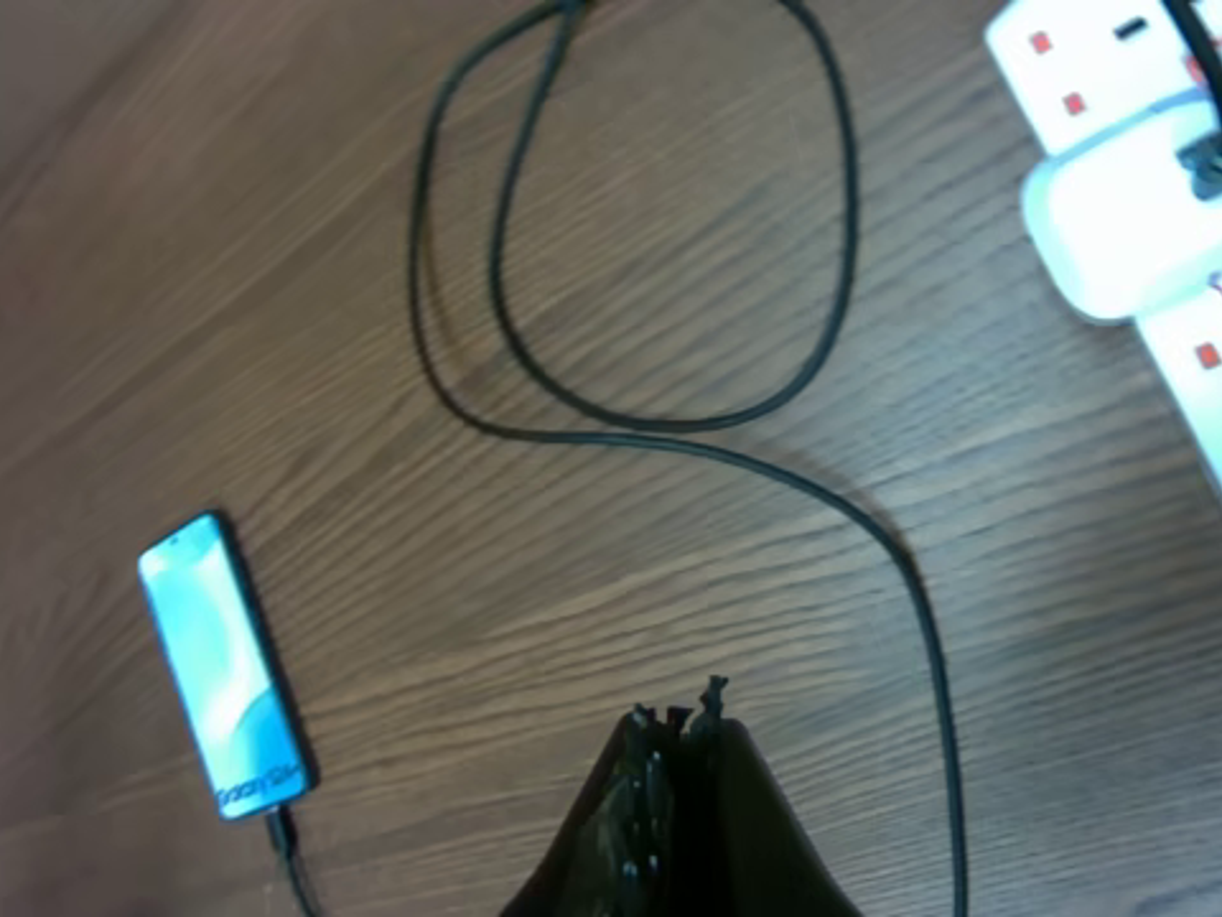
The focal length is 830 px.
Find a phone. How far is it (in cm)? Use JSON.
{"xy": [194, 584], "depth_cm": 44.5}
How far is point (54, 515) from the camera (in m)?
0.51
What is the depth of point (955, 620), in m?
0.30
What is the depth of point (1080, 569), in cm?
27.9
